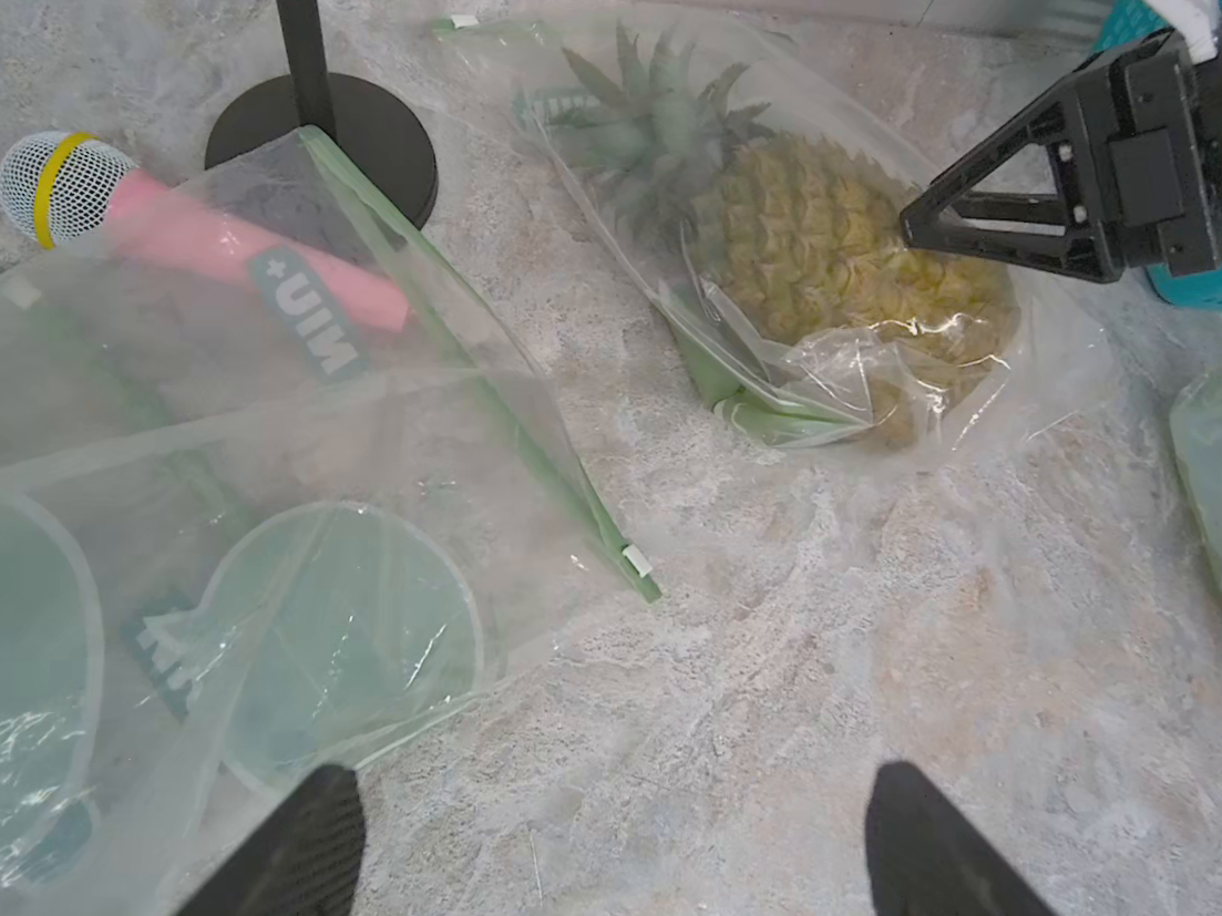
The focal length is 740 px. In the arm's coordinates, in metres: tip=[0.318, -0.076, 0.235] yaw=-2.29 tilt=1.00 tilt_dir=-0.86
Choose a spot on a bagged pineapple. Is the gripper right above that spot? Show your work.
Bagged pineapple: pixel (743, 183)
Where the gripper would land: (495, 805)
Offset right in the image ≈ 0.085 m
Offset up in the image ≈ 0.230 m
Image right, in the arm's axes = (cos(yaw), sin(yaw)) = (cos(-2.29), sin(-2.29)) = (-0.659, -0.752)
Image up, in the arm's axes = (-sin(yaw), cos(yaw)) = (0.752, -0.659)
Move = offset right · image right + offset up · image up = 0.085 · (-0.659, -0.752) + 0.230 · (0.752, -0.659) = (0.117, -0.215) m
New position = tip + move = (0.318, -0.076) + (0.117, -0.215) = (0.435, -0.291) m
Distance to move = √(0.117² + (-0.215)²) = 0.245 m
Lined up (within 0.02 m)? 0.245 ≥ 0.02, so no
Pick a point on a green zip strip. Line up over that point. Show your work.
Green zip strip: pixel (345, 178)
Where the gripper would land: (495, 805)
Offset right in the image ≈ -0.093 m
Offset up in the image ≈ 0.237 m
Image right, in the arm's axes = (cos(yaw), sin(yaw)) = (cos(-2.29), sin(-2.29)) = (-0.659, -0.752)
Image up, in the arm's axes = (-sin(yaw), cos(yaw)) = (0.752, -0.659)
Move = offset right · image right + offset up · image up = -0.093 · (-0.659, -0.752) + 0.237 · (0.752, -0.659) = (0.240, -0.086) m
New position = tip + move = (0.318, -0.076) + (0.240, -0.086) = (0.558, -0.162) m
Distance to move = √(0.240² + (-0.086)²) = 0.255 m
Lined up to begin with (within 0.02 m)? 0.255 ≥ 0.02, so no
